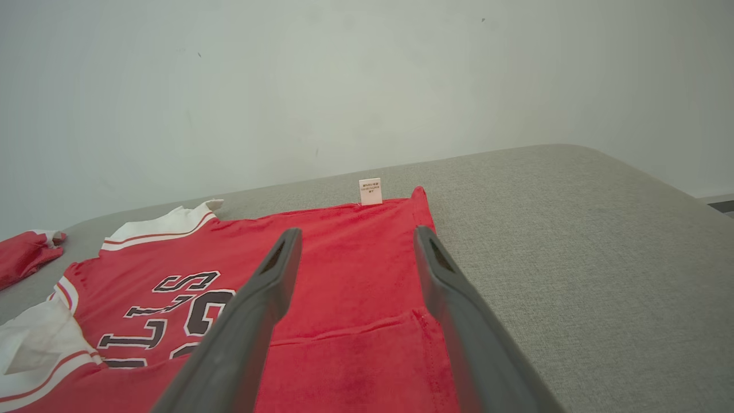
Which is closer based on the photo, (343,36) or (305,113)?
(343,36)

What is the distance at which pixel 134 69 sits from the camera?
587 mm

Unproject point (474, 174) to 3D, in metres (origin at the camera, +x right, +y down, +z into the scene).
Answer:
(0.153, -0.043, 0.396)

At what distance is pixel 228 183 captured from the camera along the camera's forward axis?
706 millimetres

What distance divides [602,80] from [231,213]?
75.8 centimetres

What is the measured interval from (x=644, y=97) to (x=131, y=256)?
96.7cm

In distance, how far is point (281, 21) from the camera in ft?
1.77

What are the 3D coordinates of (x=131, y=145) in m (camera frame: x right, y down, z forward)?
(-0.569, -0.145, 0.667)

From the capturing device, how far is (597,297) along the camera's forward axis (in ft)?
0.66

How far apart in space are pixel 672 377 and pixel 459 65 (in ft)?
1.86

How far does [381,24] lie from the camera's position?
21.22 inches

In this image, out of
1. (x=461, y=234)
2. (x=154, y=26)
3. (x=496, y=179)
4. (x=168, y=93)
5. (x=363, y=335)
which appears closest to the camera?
(x=363, y=335)

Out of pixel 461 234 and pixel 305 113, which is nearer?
pixel 461 234

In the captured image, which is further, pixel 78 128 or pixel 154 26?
pixel 78 128

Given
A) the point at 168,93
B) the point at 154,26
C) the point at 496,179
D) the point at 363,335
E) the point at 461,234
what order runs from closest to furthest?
the point at 363,335, the point at 461,234, the point at 496,179, the point at 154,26, the point at 168,93

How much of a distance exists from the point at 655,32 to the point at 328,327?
80.5 centimetres

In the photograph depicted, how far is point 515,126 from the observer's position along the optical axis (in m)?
0.62

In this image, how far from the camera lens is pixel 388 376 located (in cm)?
17.9

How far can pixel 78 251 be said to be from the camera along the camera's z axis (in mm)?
406

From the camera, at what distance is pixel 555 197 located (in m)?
0.32

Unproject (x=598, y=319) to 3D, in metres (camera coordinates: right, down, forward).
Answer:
(0.159, 0.078, 0.187)

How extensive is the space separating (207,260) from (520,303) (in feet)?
1.00

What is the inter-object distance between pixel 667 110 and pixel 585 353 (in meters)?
0.74
